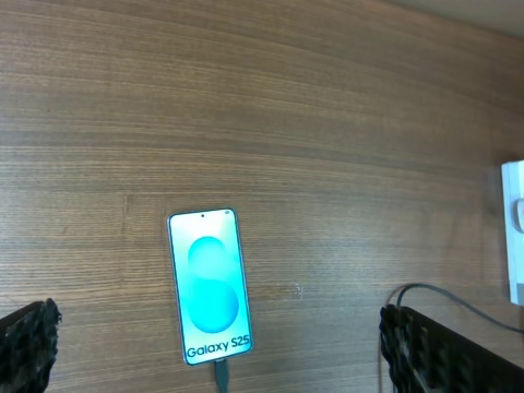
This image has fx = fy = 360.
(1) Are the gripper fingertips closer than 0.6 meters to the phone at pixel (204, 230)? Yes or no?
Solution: yes
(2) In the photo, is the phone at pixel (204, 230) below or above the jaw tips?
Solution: above
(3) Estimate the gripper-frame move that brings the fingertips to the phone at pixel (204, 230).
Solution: left 0.020 meters, then down 0.111 meters, then forward 0.228 meters
